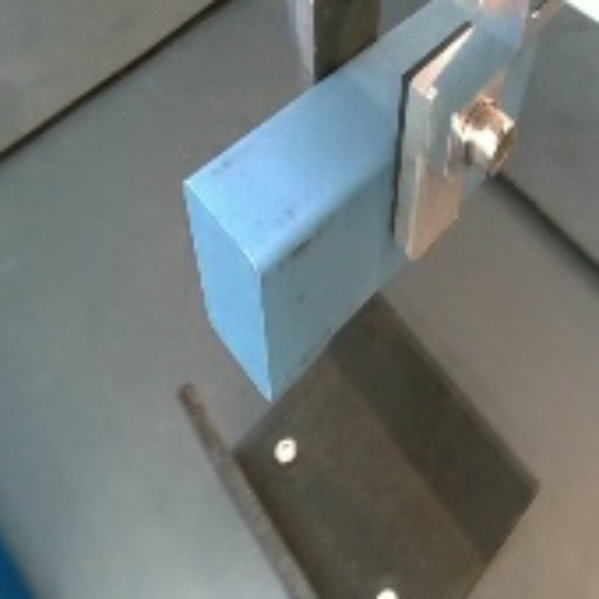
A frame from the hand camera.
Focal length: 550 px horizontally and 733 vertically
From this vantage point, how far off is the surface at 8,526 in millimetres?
Roughly 301 mm.
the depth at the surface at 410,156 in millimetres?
Maybe 119 mm.
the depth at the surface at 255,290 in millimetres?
It's about 114 mm away.
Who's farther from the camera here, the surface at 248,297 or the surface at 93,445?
It would be the surface at 93,445.
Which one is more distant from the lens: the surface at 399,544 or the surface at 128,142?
the surface at 128,142
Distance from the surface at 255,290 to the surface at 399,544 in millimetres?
187 mm
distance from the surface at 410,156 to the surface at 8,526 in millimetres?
Just about 277 mm.
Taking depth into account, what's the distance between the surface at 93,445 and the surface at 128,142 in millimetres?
175 mm or so.
